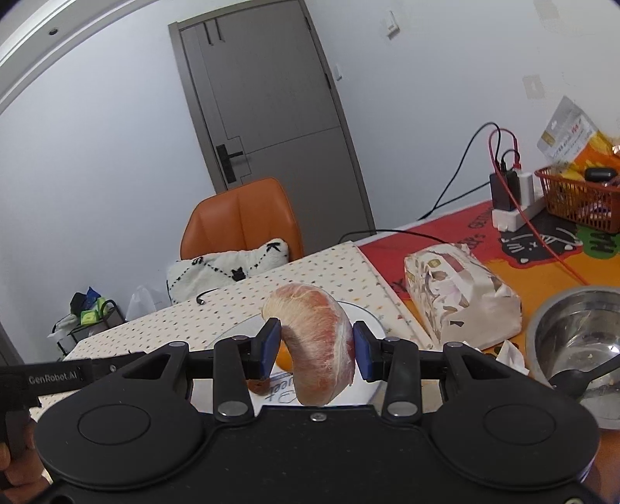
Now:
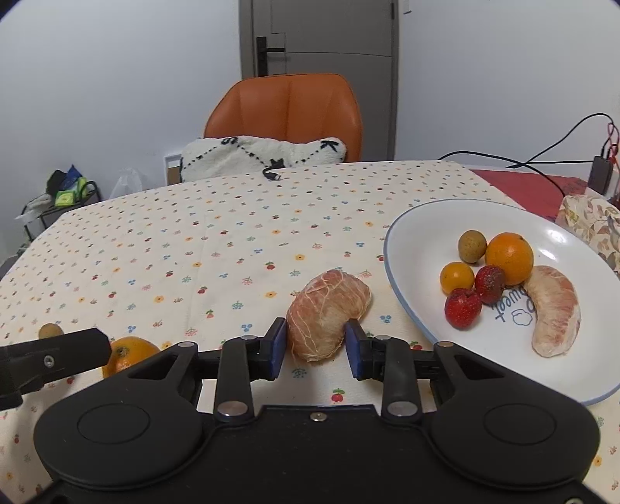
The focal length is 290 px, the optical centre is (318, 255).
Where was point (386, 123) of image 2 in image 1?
[356, 190]
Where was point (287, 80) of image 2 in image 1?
[235, 193]
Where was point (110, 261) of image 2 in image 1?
hidden
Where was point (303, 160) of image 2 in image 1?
[256, 265]
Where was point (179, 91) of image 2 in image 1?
[165, 210]
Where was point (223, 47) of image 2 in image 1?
[191, 163]
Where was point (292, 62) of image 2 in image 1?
[253, 161]
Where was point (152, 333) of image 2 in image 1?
hidden
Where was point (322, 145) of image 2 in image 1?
[268, 249]
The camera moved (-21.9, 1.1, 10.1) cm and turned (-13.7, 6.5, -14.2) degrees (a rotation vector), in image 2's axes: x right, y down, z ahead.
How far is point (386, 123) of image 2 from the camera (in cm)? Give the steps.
In image 1: (356, 190)
Lens distortion: too large to triangulate
Depth ≈ 157.2 cm
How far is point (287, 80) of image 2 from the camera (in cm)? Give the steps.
In image 1: (235, 193)
Lens distortion: too large to triangulate
Depth ≈ 77.4 cm
